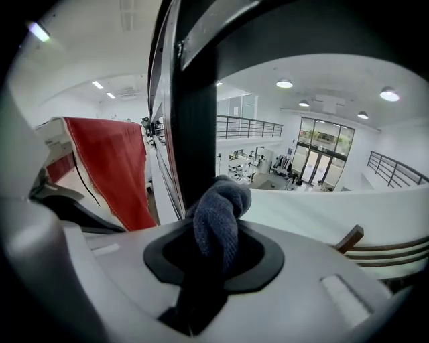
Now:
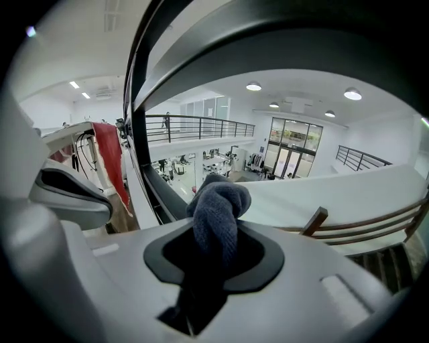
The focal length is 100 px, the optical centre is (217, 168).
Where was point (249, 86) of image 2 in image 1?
[279, 83]
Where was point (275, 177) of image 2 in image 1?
[303, 182]
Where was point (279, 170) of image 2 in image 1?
[308, 175]
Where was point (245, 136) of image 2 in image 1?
[272, 137]
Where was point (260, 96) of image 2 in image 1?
[289, 94]
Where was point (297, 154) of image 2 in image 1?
[328, 158]
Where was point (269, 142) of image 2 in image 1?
[297, 143]
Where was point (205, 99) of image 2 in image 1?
[230, 98]
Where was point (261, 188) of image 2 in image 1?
[296, 199]
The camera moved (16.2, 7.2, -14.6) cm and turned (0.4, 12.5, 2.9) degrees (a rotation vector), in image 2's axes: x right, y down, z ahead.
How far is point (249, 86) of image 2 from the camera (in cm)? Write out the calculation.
In image 1: (279, 83)
Lens distortion: too large to triangulate
Depth by eye ≈ 260.6 cm
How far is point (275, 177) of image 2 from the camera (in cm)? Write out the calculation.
In image 1: (303, 182)
Lens distortion: too large to triangulate
Depth by eye ≈ 697.9 cm
